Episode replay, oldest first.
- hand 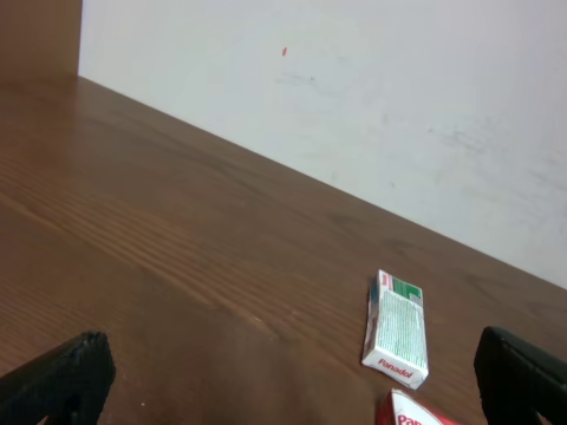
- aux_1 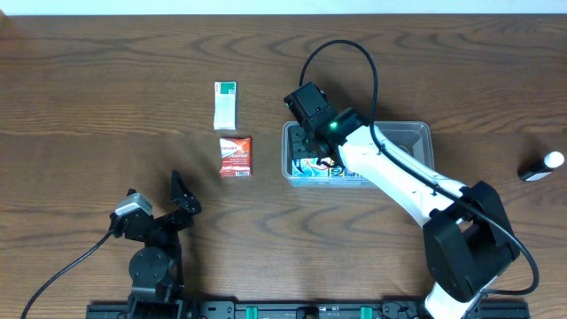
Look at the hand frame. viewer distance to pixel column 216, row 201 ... 480 mm
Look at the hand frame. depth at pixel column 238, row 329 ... 319 mm
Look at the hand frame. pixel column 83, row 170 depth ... 445 mm
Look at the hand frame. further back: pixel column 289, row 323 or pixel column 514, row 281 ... Pixel column 514, row 281
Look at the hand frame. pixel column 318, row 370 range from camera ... 310 mm
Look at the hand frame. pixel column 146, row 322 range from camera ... 296 mm
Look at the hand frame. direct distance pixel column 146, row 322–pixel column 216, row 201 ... 211 mm
